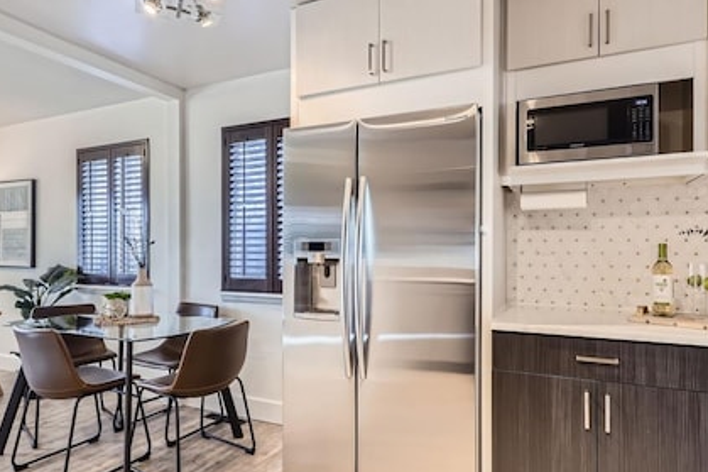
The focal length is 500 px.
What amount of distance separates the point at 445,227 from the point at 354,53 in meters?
1.04

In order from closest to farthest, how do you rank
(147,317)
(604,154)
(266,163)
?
1. (604,154)
2. (147,317)
3. (266,163)

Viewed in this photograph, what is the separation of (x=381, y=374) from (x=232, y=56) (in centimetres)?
242

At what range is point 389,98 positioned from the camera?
247cm

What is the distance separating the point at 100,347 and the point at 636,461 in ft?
11.1

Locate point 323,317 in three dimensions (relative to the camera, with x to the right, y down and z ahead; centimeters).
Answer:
(-15, 40, 244)

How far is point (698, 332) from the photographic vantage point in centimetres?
190

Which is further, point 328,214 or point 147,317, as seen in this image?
point 147,317

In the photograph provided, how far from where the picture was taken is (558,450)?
6.72 ft

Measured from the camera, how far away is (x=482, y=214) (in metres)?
2.18

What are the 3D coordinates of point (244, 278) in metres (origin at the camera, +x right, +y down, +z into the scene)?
(-0.84, 0.33, 3.81)

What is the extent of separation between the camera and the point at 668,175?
2.14 m

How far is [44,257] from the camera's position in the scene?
4990mm

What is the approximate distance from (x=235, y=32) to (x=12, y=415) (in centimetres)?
271

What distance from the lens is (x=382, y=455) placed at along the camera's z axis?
228 cm

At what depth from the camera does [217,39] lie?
126 inches

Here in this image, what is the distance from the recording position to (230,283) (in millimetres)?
3863

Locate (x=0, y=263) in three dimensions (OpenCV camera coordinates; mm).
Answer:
(-3713, 291, 5279)

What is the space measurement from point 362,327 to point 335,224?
1.68 ft

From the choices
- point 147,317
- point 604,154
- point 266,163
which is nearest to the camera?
point 604,154

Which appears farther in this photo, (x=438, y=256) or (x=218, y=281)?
(x=218, y=281)

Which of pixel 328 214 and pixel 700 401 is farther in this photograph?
pixel 328 214

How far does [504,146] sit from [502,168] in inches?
4.3
